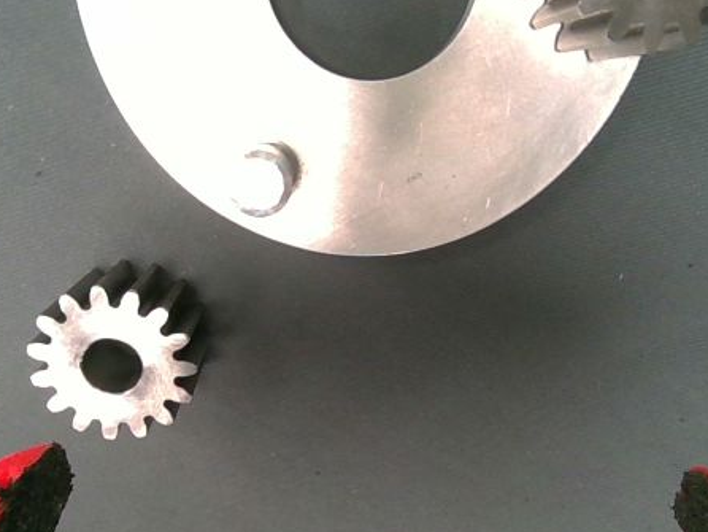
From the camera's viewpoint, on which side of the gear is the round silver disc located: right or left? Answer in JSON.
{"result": "right"}
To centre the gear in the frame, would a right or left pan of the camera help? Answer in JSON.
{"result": "left"}
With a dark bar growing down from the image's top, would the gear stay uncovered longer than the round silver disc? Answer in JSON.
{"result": "yes"}
